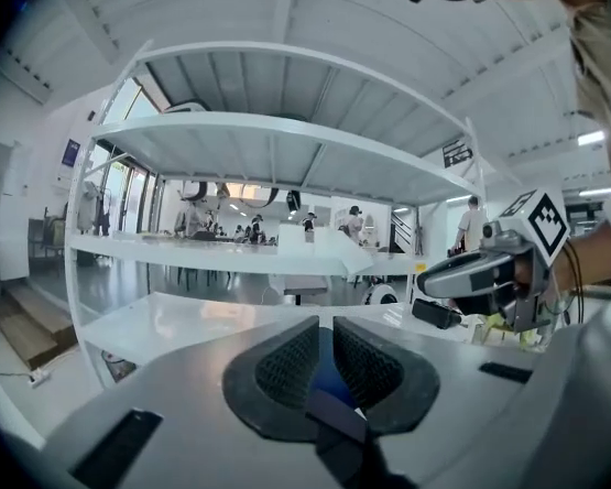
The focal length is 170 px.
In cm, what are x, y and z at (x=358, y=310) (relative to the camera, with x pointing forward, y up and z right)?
(110.5, -47.2, 36.8)

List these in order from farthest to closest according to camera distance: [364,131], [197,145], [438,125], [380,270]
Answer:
1. [364,131]
2. [438,125]
3. [197,145]
4. [380,270]

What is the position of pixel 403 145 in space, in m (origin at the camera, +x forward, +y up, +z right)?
(1.050, 0.782, 0.754)

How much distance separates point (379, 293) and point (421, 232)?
2.147 ft

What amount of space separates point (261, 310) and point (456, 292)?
1.023 m

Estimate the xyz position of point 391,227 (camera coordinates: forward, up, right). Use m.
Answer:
(3.432, 0.382, 1.930)

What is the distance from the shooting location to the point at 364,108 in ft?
2.517

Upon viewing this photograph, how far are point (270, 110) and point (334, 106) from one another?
1.328ft

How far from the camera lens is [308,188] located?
1071 mm

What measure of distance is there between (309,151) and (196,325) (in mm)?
934

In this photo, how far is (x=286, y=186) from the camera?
41.48 inches

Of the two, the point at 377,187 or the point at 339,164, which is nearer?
the point at 339,164

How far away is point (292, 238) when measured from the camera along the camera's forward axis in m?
0.630

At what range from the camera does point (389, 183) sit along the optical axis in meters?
0.825

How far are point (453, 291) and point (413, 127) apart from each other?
1195 millimetres

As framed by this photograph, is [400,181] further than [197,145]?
Yes

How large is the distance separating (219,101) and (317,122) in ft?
2.123

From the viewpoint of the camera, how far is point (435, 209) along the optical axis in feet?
3.586

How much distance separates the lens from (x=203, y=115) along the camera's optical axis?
1.334ft

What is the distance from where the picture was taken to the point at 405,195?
3.219 ft

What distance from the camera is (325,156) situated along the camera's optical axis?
0.651 m

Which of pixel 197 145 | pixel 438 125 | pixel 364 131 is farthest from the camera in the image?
pixel 364 131

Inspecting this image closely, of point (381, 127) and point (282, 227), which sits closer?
point (282, 227)
